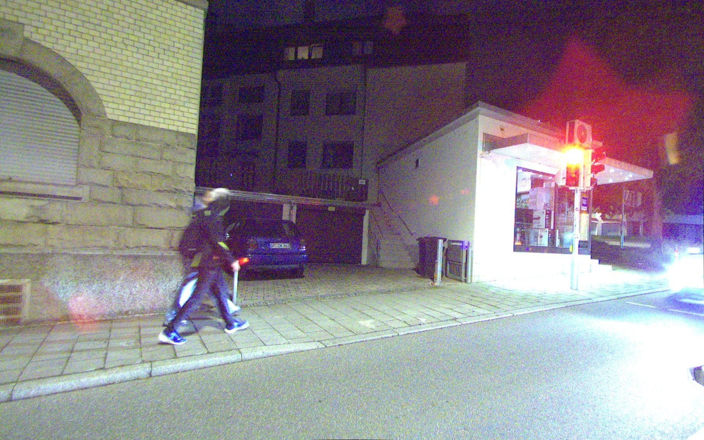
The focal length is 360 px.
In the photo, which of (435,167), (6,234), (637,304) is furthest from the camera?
(435,167)

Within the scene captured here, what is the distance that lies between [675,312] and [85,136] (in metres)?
9.92

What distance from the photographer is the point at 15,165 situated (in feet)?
15.6

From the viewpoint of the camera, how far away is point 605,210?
41187 millimetres

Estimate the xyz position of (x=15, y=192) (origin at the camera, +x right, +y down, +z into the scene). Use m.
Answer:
(-4.34, -0.37, 4.62)

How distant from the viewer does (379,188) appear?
16352 millimetres

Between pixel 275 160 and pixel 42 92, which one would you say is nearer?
pixel 42 92

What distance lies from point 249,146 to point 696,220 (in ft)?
183

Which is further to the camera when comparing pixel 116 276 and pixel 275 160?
pixel 275 160

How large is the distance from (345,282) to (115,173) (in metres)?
4.77

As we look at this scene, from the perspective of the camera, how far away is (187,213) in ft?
13.6

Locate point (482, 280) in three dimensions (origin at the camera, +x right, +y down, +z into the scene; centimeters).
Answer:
(313, 136, 886)

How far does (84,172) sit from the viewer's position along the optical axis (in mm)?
4942

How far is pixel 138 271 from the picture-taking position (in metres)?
5.24

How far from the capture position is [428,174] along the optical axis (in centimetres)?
1147

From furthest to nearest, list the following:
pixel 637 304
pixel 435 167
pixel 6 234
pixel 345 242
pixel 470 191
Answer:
1. pixel 345 242
2. pixel 435 167
3. pixel 470 191
4. pixel 637 304
5. pixel 6 234

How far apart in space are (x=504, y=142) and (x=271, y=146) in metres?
13.4

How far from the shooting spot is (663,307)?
6.91 metres

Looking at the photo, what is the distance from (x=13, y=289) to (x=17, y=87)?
8.35ft

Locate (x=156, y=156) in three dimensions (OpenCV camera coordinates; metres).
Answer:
(-2.97, -0.95, 5.42)

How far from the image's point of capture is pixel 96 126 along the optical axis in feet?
16.5

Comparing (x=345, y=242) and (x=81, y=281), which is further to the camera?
(x=345, y=242)

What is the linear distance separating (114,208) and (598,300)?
8763mm
